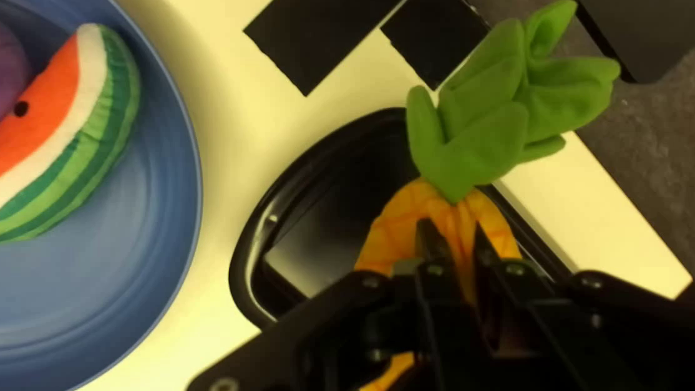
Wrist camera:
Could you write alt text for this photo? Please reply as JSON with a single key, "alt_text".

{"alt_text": "A black gripper at a plush pineapple over a black tray, beside a blue plate holding a plush watermelon slice."}

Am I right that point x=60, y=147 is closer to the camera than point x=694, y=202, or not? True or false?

true

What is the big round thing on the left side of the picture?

A blue plate

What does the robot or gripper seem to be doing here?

It seems to be picking up or putting down a plush pineapple at a black tray.

